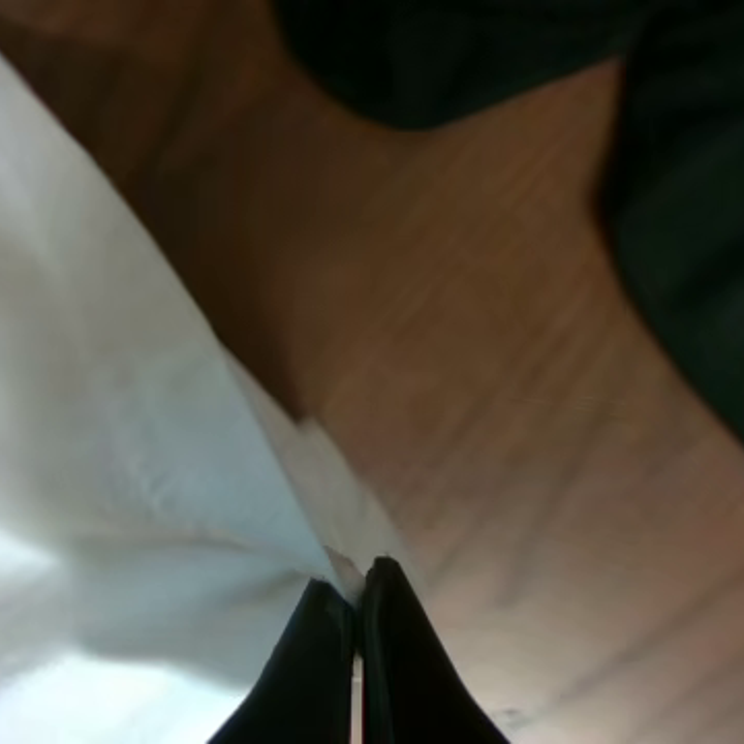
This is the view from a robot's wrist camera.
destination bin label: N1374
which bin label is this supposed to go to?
it's supposed to go to bin N1374.
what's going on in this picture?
a dark two-fingered gripper is at the edge of some white, cloth-like material on a brown wood-look surface, with dark green fabric-like material at the top right.
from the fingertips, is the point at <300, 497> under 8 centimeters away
No.
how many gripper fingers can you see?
two
